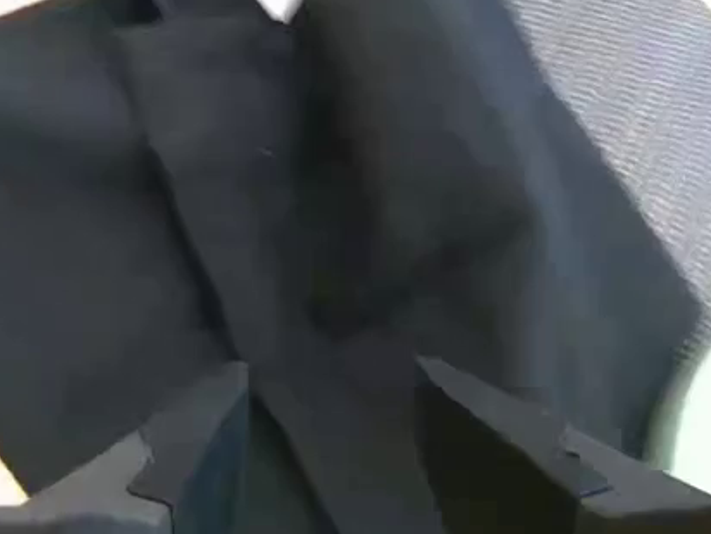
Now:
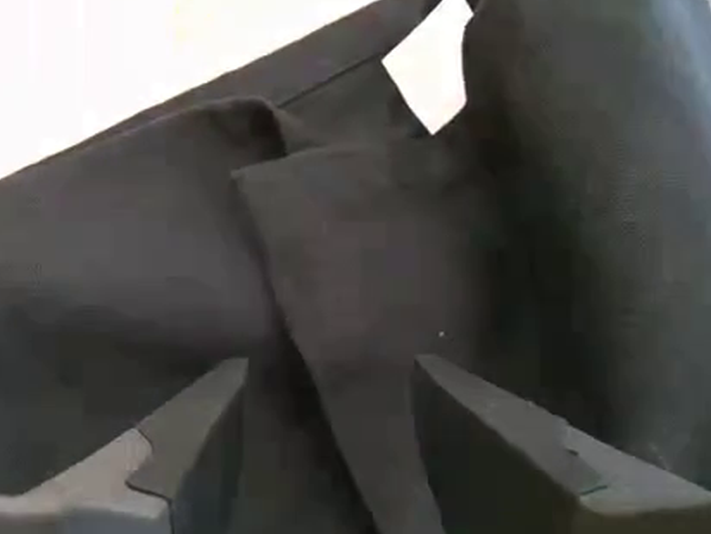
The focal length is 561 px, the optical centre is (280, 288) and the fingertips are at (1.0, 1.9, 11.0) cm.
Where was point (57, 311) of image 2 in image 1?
out of view
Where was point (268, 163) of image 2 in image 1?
[141, 27]
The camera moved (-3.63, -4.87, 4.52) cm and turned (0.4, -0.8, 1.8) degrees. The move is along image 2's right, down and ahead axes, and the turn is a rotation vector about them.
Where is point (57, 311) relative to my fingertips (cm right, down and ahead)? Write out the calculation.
In image 1: out of view, so can't triangulate
Depth by eye ≈ 11.0 cm
Right of the camera = (x - centre x) × depth / focal length = (57 - 280) × 11.0 / 561 = -4.4 cm
Down from the camera = (y - centre y) × depth / focal length = (311 - 288) × 11.0 / 561 = 0.5 cm
Offset = (right, down, depth) - fingertips = (-4.4, 0.5, 11.0) - (1.0, 1.9, 11.0) = (-5.4, -1.4, 0.0) cm
Between the fingers? no
